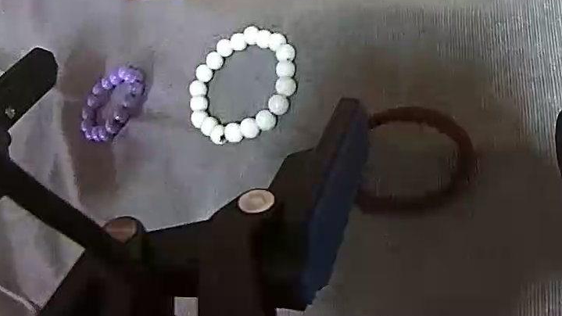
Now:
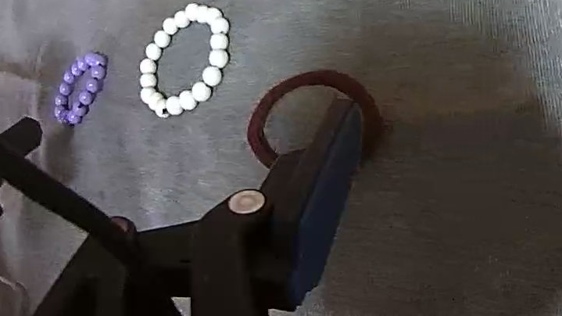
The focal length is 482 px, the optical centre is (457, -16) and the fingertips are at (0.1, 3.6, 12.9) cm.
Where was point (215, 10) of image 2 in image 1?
[279, 36]
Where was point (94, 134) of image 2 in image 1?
[132, 156]
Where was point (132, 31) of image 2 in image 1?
[176, 48]
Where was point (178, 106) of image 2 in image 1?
[238, 134]
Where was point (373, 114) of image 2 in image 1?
[466, 152]
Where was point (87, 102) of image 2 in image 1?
[122, 118]
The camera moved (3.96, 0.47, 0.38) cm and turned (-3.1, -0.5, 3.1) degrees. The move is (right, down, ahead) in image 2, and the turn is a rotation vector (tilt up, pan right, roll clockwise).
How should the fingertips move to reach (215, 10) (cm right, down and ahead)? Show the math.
Same point in image 1: (279, 36)
Lens distortion: too large to triangulate
Depth ≈ 22.8 cm
Right of the camera ≈ -12.6 cm
Down from the camera ≈ 1.3 cm
Offset = (right, down, depth) − fingertips = (-12.6, 1.3, 22.8) − (0.1, 3.6, 12.9) = (-12.7, -2.3, 9.9) cm
If I closed now, would that point be between the fingertips? no
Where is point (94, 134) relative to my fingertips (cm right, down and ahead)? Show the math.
Same point in image 1: (132, 156)
Lens distortion: too large to triangulate
Depth ≈ 21.5 cm
Right of the camera ≈ -21.6 cm
Down from the camera ≈ 8.9 cm
Offset = (right, down, depth) − fingertips = (-21.6, 8.9, 21.5) − (0.1, 3.6, 12.9) = (-21.7, 5.3, 8.6) cm
If I closed now, would that point be between the fingertips? no
